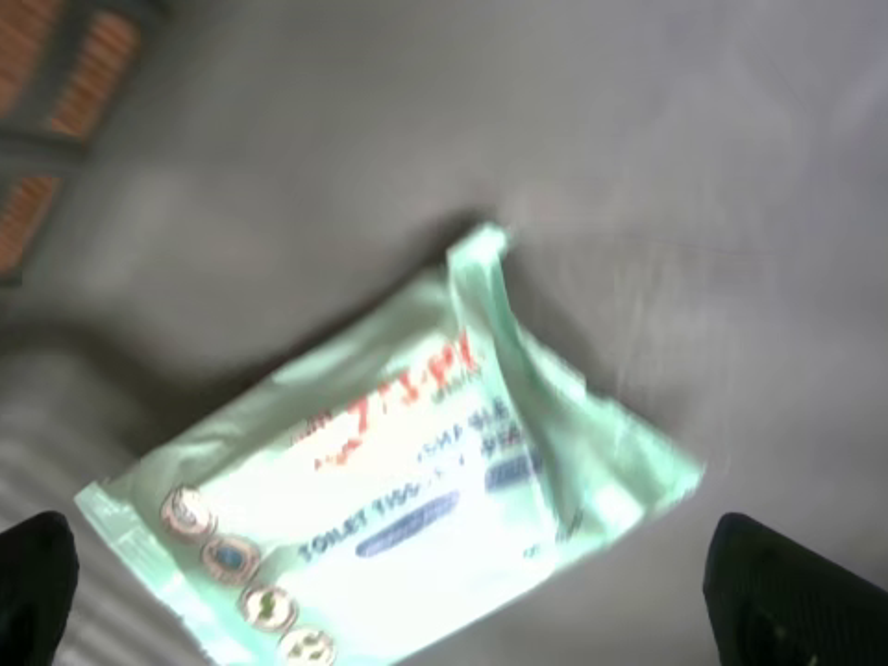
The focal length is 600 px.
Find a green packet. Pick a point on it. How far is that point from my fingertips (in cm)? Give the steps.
Where the fingertips would meet: pixel (374, 547), depth ~ 9.5 cm
Green packet: pixel (420, 470), depth ~ 14.1 cm
Forward = object depth - fingertip depth = 14.1 - 9.5 = 4.6 cm
Right of the fingertips ~ 1.0 cm
Down from the fingertips ~ -0.2 cm
Total distance = sqrt(forward**2 + right**2 + down**2) = sqrt(4.6**2 + 1.0**2 + (-0.2)**2) = 4.7 cm
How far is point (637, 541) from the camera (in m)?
0.157
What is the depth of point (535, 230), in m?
0.143
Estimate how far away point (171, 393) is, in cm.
16.2
